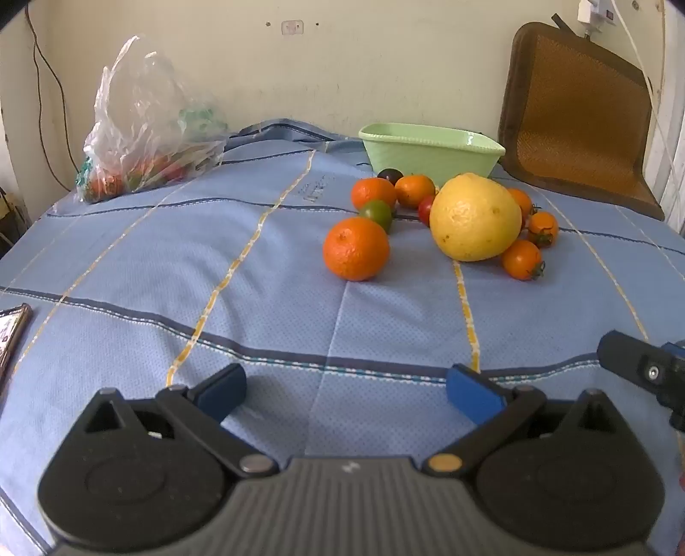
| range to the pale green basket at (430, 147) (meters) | 0.30 |
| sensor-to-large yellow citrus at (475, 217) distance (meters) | 0.18 |
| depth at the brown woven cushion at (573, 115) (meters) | 0.38 |
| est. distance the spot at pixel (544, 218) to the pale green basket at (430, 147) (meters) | 0.14 |
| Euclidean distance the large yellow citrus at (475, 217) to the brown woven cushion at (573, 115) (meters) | 0.45 |
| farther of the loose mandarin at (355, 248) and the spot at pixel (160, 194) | spot at pixel (160, 194) |
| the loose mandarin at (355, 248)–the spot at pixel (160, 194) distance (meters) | 0.30 |
